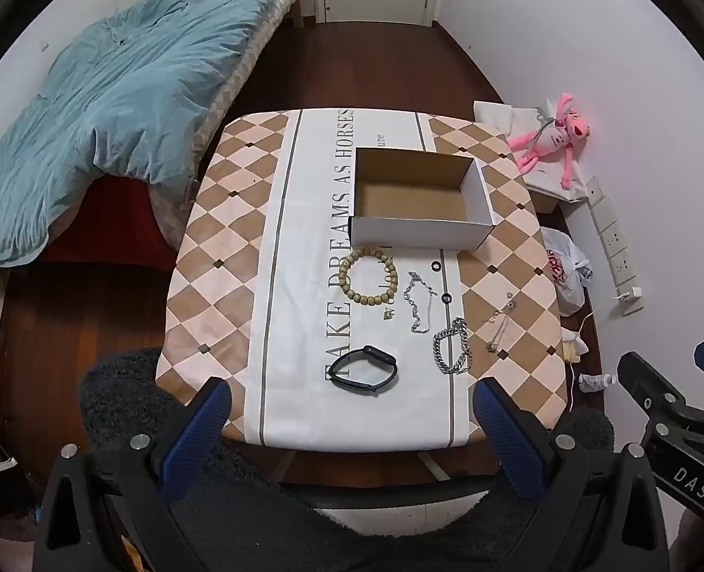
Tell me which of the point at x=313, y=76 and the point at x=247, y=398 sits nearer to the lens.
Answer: Going with the point at x=247, y=398.
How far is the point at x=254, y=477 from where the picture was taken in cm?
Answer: The point at x=254, y=477 sits about 26.5 cm away.
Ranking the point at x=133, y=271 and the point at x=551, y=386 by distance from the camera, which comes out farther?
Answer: It would be the point at x=133, y=271.
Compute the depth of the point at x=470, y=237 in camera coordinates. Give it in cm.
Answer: The depth is 35.5 cm.
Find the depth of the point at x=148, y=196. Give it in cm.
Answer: Somewhere near 44.9 cm.
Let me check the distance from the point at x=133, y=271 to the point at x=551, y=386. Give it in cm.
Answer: Roughly 120.5 cm.
